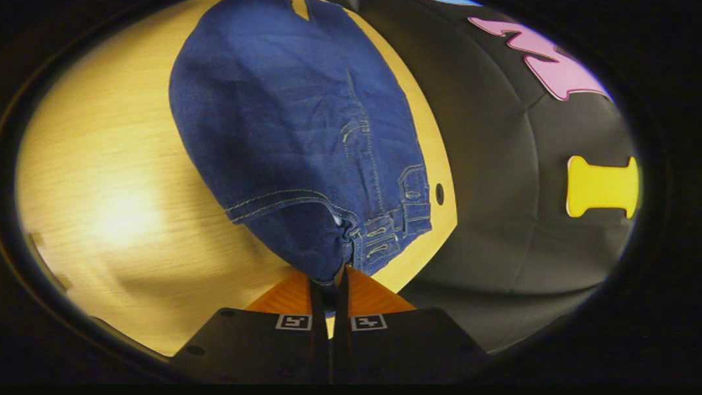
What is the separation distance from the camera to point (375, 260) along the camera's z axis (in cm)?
21.7

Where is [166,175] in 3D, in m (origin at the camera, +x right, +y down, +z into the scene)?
(-0.119, -0.015, 0.095)

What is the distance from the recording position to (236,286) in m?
0.124

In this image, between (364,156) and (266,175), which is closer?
(266,175)

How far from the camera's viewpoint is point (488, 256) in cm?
42.6

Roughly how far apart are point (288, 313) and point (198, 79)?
0.569 feet

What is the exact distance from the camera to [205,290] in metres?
0.107

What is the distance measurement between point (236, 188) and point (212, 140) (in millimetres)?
40

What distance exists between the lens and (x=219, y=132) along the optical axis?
11.0cm

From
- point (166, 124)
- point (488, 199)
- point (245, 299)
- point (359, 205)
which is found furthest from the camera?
point (488, 199)

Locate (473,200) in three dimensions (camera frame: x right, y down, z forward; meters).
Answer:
(0.304, 0.010, 0.450)

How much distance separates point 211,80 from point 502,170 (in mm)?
512

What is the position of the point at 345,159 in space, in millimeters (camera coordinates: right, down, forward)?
(-5, -40, 189)

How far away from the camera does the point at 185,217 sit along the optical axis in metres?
0.105

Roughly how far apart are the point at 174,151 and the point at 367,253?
198mm

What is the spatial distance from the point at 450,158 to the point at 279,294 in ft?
1.655

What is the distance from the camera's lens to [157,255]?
87mm

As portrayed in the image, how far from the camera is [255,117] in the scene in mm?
125

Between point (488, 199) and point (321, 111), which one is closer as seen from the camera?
point (321, 111)

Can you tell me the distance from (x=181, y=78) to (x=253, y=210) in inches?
4.83

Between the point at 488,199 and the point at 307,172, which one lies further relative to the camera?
the point at 488,199

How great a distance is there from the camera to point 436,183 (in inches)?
16.11

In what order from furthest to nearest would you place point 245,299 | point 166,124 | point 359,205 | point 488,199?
point 488,199 → point 359,205 → point 245,299 → point 166,124
